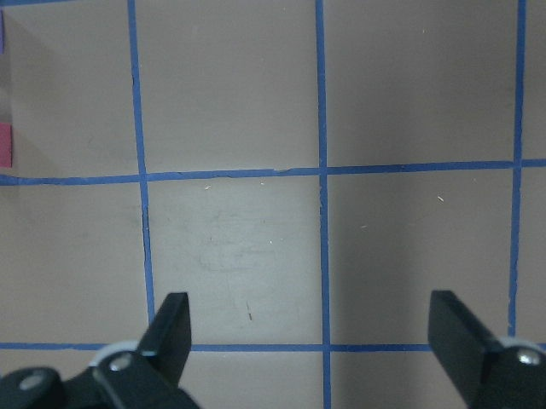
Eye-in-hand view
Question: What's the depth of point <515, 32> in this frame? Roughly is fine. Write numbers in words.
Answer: Forty-eight centimetres

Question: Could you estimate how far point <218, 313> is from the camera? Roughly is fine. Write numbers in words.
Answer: Fifty-four centimetres

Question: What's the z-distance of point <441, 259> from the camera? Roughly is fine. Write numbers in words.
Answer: Fifty-one centimetres

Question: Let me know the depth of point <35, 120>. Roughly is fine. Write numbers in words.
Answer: Fifty-three centimetres

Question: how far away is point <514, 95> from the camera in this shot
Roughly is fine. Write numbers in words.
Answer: Forty-eight centimetres

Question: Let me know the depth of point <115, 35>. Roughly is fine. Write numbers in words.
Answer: Fifty-one centimetres

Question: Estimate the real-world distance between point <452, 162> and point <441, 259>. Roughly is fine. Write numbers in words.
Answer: Twelve centimetres

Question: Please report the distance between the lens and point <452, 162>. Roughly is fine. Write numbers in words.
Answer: Fifty centimetres

